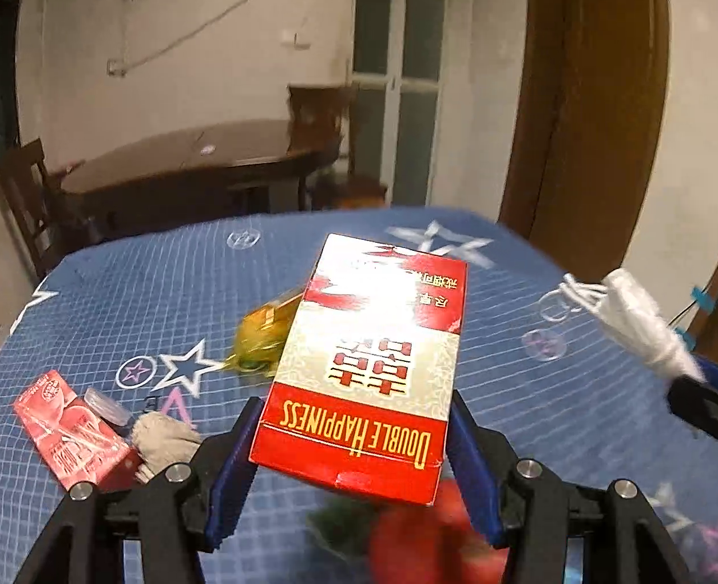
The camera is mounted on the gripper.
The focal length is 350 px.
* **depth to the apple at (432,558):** 0.108 metres
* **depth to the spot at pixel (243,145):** 1.078 metres
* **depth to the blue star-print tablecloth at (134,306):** 0.334 metres
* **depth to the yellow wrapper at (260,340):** 0.257 metres
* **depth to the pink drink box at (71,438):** 0.158 metres
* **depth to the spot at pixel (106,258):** 0.420 metres
